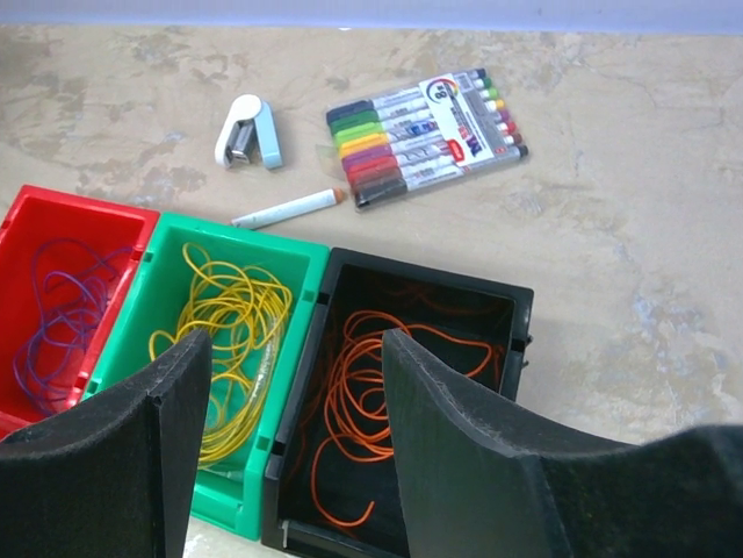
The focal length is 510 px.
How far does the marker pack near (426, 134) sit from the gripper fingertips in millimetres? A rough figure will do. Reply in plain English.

About 315mm from the marker pack near (426, 134).

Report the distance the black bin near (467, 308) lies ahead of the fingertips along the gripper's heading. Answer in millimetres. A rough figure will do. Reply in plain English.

Approx. 104mm.

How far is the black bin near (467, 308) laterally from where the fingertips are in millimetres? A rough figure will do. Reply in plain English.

Around 105mm right.

